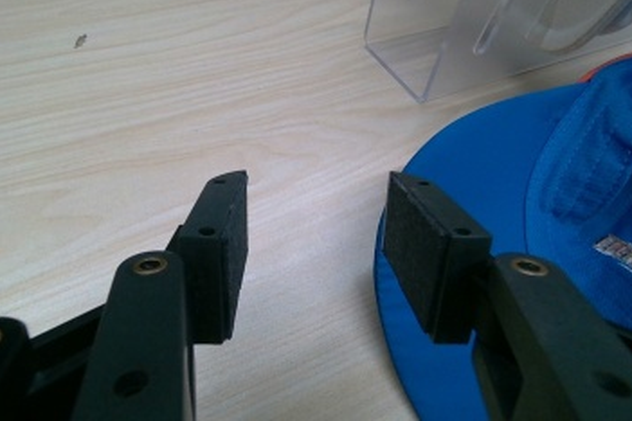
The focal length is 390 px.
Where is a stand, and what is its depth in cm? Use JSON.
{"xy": [469, 35], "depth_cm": 19.7}
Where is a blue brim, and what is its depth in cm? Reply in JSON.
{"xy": [523, 159], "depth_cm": 15.6}
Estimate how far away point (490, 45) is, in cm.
21.0
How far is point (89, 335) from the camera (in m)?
0.070
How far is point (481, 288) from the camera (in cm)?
7.5
